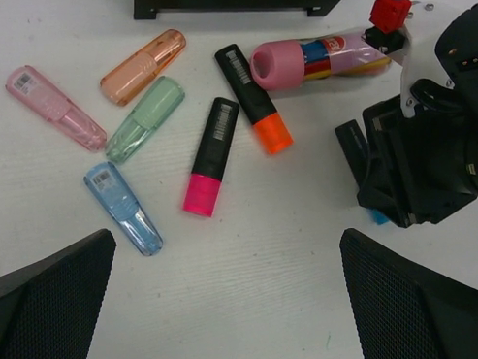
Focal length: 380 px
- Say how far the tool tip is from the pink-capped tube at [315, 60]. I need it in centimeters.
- 23.9 cm
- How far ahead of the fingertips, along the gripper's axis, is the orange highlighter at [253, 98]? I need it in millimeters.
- 207 mm
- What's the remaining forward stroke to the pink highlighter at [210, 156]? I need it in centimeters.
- 15.8 cm
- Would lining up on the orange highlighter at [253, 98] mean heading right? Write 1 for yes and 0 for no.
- 1
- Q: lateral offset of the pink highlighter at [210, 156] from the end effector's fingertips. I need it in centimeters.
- Left 1.9 cm
